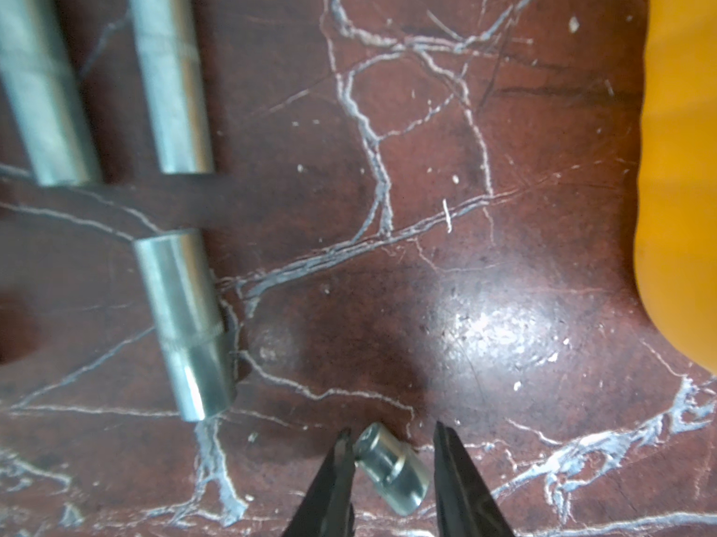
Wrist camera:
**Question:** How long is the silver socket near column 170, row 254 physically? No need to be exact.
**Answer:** 5cm.

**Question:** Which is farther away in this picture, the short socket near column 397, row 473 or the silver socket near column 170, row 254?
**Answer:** The short socket.

